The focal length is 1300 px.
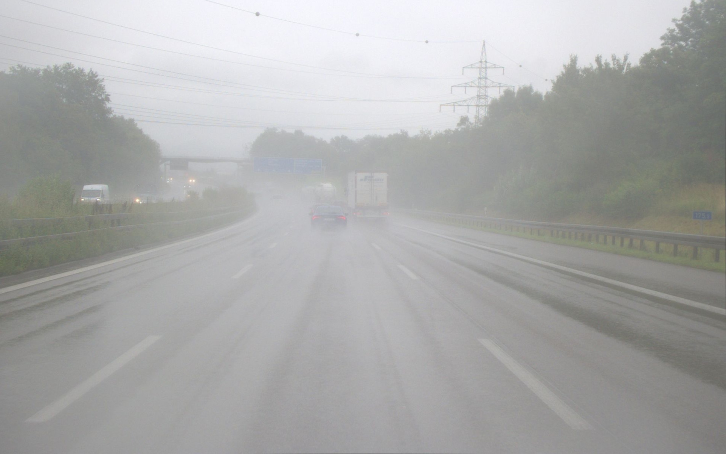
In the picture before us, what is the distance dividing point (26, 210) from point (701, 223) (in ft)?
61.6

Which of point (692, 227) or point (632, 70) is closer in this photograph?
point (692, 227)

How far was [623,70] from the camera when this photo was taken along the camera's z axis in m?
76.0

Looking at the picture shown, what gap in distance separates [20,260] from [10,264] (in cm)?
81

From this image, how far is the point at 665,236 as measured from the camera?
37.3 m

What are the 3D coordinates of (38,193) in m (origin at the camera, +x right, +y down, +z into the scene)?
(-10.37, -0.92, 41.66)

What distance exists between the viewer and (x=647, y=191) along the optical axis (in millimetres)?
60995

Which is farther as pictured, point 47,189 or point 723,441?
point 47,189

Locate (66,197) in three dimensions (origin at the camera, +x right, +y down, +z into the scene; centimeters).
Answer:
(-934, -80, 4118)

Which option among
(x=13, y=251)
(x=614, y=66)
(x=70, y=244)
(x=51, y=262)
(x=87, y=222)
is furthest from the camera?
(x=614, y=66)

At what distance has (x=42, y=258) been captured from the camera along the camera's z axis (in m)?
28.3

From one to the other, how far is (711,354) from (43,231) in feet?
62.0

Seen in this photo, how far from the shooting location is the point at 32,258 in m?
27.3

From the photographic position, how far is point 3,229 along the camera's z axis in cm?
2688

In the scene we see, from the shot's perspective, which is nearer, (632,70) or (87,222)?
(87,222)

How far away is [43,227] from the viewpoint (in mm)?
30224

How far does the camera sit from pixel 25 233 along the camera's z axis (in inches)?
1124

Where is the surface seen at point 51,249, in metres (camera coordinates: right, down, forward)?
(-7.02, 0.61, 29.46)

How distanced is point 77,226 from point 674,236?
54.9 feet

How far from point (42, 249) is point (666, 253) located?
700 inches

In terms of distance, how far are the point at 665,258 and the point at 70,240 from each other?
16.1 metres

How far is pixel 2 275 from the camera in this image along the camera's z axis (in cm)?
2491

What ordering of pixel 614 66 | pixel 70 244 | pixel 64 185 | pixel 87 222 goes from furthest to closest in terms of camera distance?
pixel 614 66 → pixel 64 185 → pixel 87 222 → pixel 70 244
